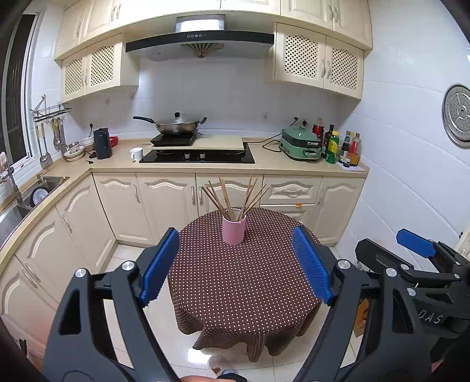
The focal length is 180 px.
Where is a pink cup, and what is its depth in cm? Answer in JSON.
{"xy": [233, 230], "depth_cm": 59.0}
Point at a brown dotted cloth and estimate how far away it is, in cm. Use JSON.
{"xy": [243, 282], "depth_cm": 48.0}
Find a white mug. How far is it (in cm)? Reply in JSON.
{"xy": [136, 153], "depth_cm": 104.0}
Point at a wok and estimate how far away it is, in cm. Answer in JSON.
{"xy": [176, 125], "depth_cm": 107.2}
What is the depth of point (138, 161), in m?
1.06
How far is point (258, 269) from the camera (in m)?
0.53
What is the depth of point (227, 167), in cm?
102.4
